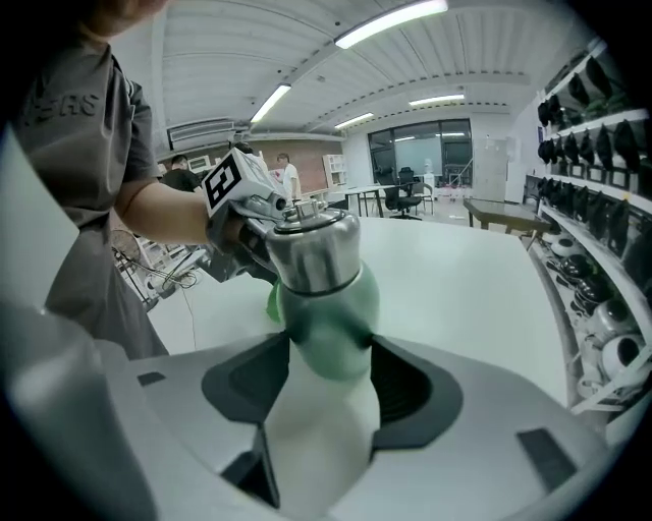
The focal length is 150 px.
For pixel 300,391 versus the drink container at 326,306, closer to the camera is the drink container at 326,306.
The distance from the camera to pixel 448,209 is 3344 millimeters.
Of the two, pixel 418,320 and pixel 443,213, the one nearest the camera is pixel 418,320.
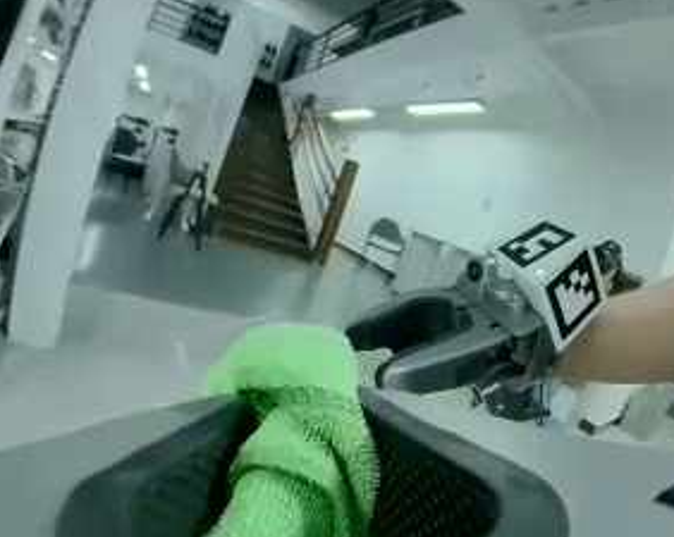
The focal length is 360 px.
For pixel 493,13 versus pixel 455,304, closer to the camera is pixel 455,304.
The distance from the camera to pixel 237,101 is 3218 millimeters.
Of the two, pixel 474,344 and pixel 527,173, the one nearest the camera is pixel 474,344.
